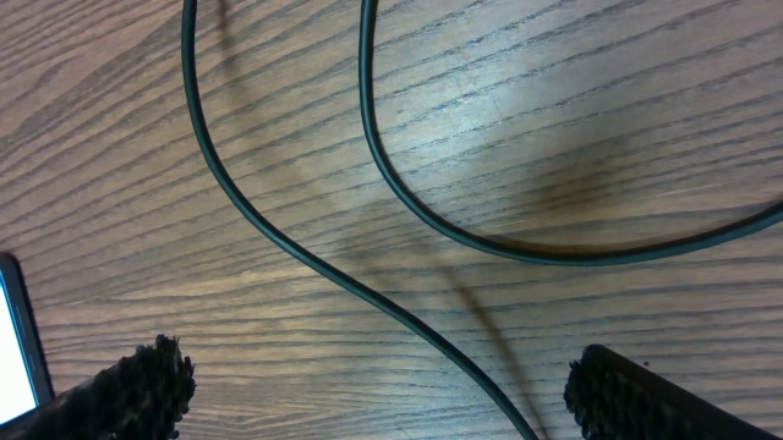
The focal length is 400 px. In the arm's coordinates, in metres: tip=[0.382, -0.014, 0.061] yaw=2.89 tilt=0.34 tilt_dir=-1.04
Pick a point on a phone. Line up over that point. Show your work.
Phone: at (26, 384)
Where the gripper would land: (430, 274)
Error right in the picture ≈ -0.232 m
Error up in the picture ≈ -0.087 m
Picture right, in the arm's axes = (cos(yaw), sin(yaw)) = (cos(2.89), sin(2.89)) = (-0.969, 0.249)
Picture up, in the arm's axes = (-sin(yaw), cos(yaw)) = (-0.249, -0.969)
Move = error right × picture right + error up × picture up = -0.232 × (-0.969, 0.249) + (-0.087) × (-0.249, -0.969) = (0.246, 0.027) m
New position = tip + move = (0.382, -0.014) + (0.246, 0.027) = (0.628, 0.013) m
Length of the move = √(0.246² + 0.027²) = 0.247 m
Lined up before moving (within 0.02 m)? 0.247 ≥ 0.02, so no
